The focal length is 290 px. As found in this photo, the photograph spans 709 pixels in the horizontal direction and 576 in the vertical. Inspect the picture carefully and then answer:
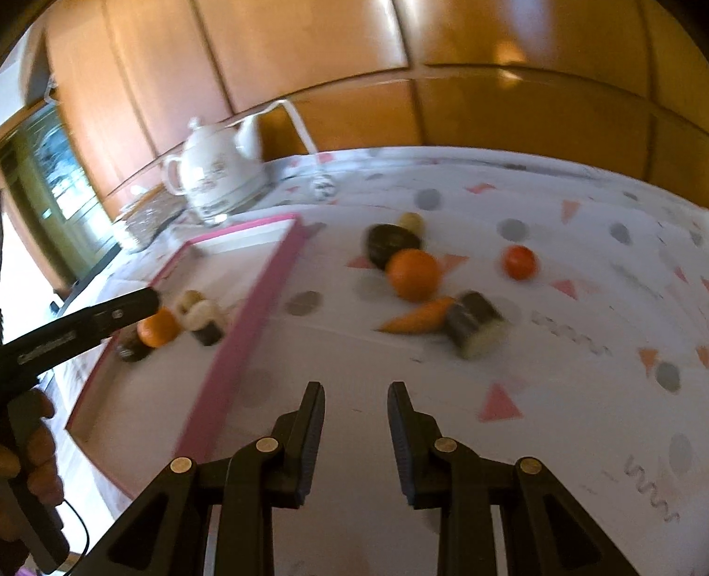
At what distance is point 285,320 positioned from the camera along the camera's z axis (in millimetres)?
225

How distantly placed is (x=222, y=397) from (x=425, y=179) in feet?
1.147

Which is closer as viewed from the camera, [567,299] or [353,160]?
[567,299]

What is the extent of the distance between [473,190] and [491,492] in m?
0.294

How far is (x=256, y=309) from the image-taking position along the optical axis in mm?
217

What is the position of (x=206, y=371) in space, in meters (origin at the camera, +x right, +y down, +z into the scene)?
(-0.119, 0.065, 0.202)

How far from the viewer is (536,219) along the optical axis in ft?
0.837

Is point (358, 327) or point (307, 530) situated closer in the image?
point (307, 530)

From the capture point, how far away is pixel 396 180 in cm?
38.5

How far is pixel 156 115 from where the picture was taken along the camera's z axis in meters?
0.548

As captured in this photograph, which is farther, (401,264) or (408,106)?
(408,106)

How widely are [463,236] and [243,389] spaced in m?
0.237

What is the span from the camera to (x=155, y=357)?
230 millimetres

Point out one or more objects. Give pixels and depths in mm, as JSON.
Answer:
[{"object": "pink-rimmed white tray", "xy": [249, 333], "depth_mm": 208}, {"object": "dark fruit", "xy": [390, 242], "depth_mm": 239}, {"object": "small yellow fruit", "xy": [412, 222], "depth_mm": 268}, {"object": "small red fruit", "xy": [519, 261], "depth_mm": 202}]

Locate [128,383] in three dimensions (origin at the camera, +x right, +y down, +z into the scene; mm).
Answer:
(-228, 90, 211)

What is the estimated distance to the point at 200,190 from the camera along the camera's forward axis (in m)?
0.415

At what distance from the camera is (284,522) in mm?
112

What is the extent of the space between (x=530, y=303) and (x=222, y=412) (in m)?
0.237
